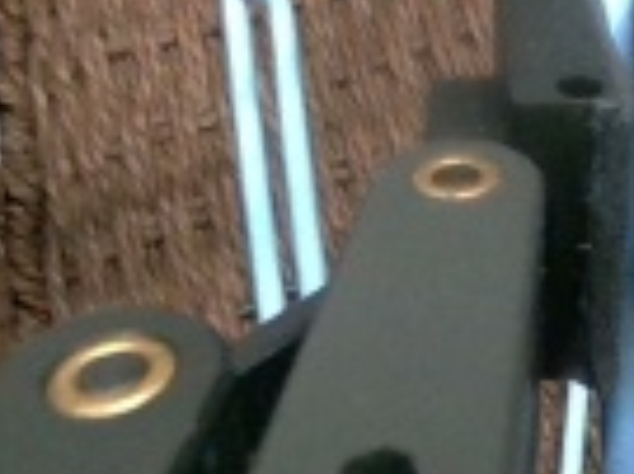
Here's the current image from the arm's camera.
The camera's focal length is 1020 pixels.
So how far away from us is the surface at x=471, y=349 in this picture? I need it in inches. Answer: 2.5 inches
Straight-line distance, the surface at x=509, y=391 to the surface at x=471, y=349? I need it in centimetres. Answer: 0.4 centimetres
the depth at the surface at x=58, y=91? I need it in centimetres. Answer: 26.4 centimetres
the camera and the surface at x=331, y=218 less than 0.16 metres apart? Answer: No
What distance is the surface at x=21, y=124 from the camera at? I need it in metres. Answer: 0.262 metres
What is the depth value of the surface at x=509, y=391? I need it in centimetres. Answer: 6.0 centimetres
